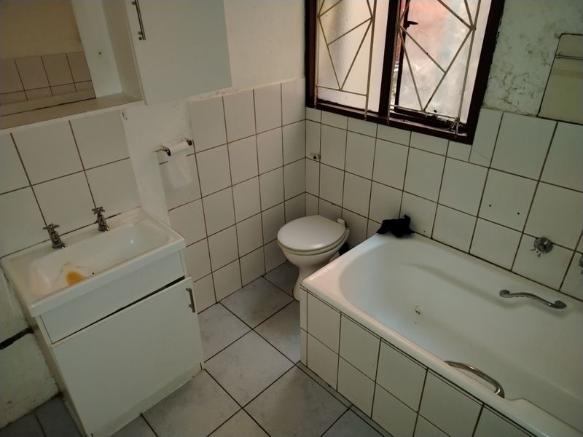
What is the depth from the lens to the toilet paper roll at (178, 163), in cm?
192.6
